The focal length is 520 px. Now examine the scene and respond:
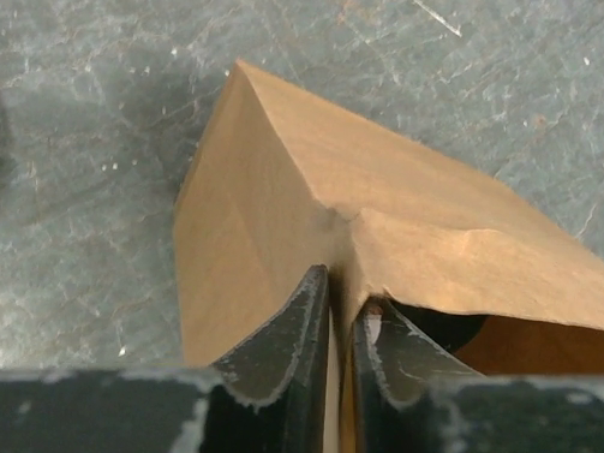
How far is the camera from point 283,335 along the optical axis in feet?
0.310

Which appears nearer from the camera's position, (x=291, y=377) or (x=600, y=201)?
(x=291, y=377)

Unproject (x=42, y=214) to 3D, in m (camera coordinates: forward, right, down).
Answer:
(0.367, -0.175, -0.008)

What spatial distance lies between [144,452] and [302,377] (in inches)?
1.85

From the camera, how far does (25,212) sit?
36.3 centimetres

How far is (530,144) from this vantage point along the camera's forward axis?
0.557m

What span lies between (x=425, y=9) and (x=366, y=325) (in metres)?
0.486

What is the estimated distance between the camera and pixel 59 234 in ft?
1.214

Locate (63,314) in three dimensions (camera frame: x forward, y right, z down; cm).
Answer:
(36.9, -16.2, 5.9)

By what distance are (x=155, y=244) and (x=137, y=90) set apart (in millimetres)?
115

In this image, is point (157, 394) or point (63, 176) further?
point (63, 176)

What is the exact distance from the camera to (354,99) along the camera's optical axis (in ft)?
1.537

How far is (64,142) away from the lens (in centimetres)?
37.4

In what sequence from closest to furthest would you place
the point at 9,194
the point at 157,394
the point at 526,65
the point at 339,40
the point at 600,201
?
the point at 157,394 → the point at 9,194 → the point at 339,40 → the point at 526,65 → the point at 600,201

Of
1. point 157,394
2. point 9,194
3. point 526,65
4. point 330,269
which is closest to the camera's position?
point 157,394

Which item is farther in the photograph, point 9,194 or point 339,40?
point 339,40

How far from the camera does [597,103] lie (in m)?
0.609

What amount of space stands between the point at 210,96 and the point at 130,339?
0.193m

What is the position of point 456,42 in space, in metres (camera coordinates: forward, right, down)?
(0.522, 0.161, -0.191)

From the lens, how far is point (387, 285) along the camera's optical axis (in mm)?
121

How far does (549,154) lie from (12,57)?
52.2 cm

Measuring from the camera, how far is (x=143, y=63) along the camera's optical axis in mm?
397

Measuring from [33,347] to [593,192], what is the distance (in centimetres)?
59.3
